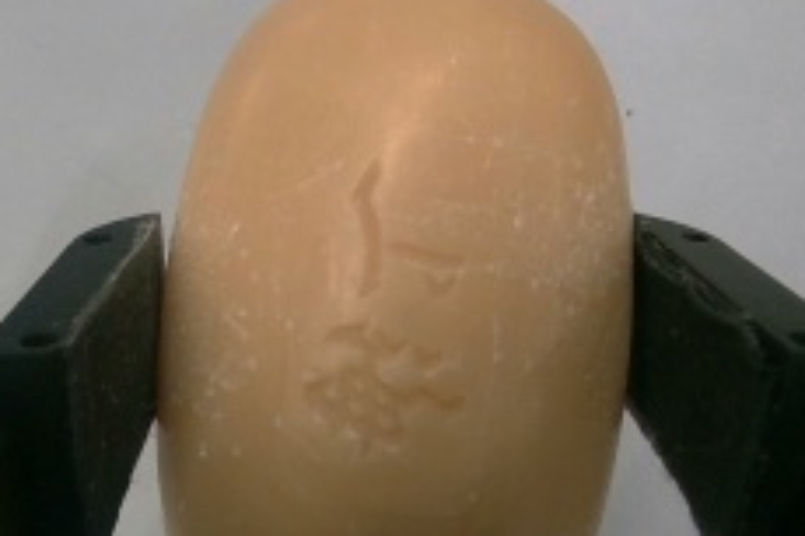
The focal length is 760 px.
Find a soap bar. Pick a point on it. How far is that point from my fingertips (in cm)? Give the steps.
Where the fingertips would meet: pixel (373, 254), depth: about 10.8 cm
Soap bar: pixel (397, 289), depth: about 7.9 cm
Forward = object depth - fingertip depth = 7.9 - 10.8 = -2.9 cm
Right of the fingertips: about 0.1 cm
Down from the fingertips: about 0.5 cm
Total distance = sqrt(forward^2 + right^2 + down^2) = sqrt((-2.9)^2 + 0.1^2 + 0.5^2) = 2.9 cm
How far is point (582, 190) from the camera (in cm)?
8.6
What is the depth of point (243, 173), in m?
0.09
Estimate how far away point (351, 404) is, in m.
0.08
